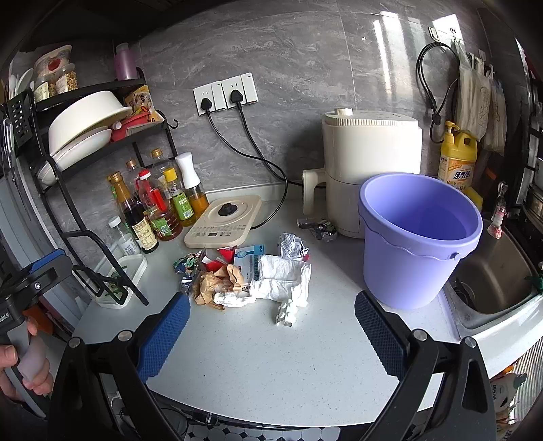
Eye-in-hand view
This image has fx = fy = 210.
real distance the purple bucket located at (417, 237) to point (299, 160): 452 millimeters.
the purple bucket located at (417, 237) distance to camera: 179 millimeters.
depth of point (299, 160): 572 millimeters.
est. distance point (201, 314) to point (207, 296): 39 millimeters.
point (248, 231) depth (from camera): 506 millimeters.
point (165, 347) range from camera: 74 millimeters.
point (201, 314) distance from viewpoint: 349 millimeters.
